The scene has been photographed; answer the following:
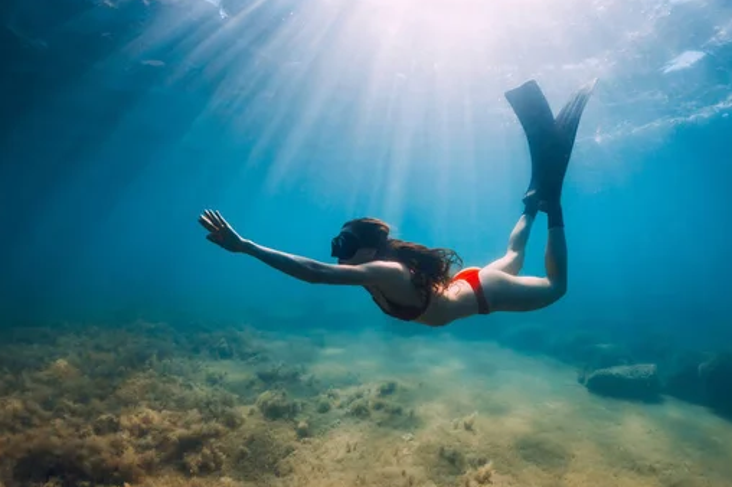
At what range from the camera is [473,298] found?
458 cm

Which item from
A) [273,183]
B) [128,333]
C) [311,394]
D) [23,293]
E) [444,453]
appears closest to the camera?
[444,453]

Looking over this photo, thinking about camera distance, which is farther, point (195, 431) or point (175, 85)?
point (175, 85)

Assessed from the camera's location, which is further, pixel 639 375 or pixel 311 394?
pixel 639 375

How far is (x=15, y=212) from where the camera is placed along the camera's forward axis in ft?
171

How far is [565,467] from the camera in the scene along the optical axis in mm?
6988

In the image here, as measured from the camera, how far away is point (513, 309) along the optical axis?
4921 millimetres

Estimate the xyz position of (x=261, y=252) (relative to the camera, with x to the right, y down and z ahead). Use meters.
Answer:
(-0.79, 0.08, 3.24)

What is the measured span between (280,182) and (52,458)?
50.9m

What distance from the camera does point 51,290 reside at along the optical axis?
51.1 metres

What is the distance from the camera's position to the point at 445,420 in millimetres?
9375

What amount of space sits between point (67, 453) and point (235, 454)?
238 cm

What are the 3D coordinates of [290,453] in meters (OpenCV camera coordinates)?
(-1.34, 3.81, 7.45)

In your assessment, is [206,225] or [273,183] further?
[273,183]

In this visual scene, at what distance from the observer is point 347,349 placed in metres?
20.4

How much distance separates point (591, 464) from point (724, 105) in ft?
94.1

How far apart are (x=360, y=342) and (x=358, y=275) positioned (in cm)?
2012

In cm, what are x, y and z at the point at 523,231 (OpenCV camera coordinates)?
(223, -17, 565)

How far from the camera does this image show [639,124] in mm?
29327

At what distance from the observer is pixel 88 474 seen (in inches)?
238

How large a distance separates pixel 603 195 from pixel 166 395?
2565 inches

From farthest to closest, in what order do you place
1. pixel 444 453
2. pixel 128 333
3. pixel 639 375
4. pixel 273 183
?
pixel 273 183, pixel 128 333, pixel 639 375, pixel 444 453

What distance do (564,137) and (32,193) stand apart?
51.5 metres
